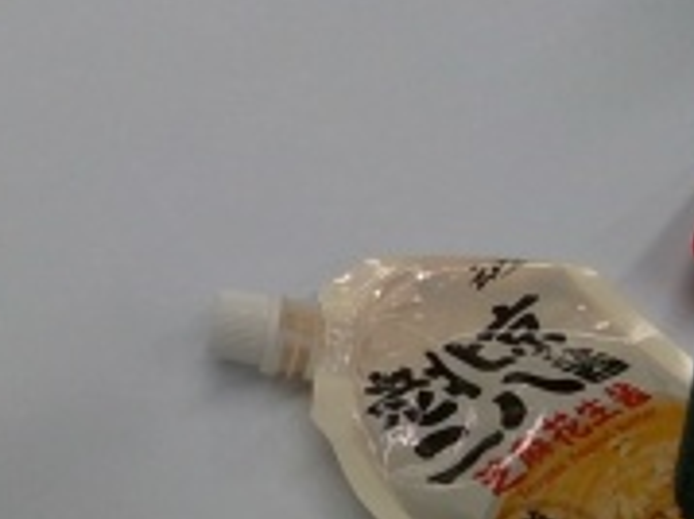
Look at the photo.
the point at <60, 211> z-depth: 26.0 cm
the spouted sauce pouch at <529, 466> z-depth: 18.2 cm
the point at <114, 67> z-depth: 32.4 cm
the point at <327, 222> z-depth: 25.9 cm
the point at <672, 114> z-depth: 30.5 cm
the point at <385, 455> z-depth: 19.1 cm
